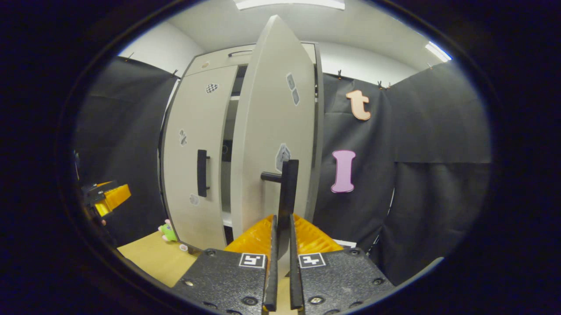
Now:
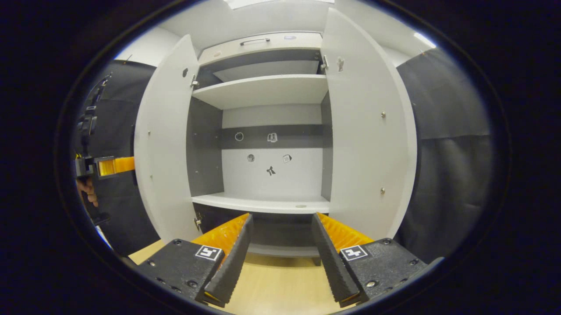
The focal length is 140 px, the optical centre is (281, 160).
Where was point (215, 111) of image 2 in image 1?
hidden
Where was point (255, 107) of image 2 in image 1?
hidden
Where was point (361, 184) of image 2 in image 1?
hidden
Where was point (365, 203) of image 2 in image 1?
hidden
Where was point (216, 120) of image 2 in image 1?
hidden
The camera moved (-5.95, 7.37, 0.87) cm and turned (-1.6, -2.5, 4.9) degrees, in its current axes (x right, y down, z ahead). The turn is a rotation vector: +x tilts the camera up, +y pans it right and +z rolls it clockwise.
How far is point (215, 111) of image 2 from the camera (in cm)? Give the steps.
Match in image 1: hidden, so can't triangulate
Estimated depth ≈ 57.3 cm
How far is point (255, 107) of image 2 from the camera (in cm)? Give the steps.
Match in image 1: hidden, so can't triangulate
Estimated depth ≈ 61.5 cm
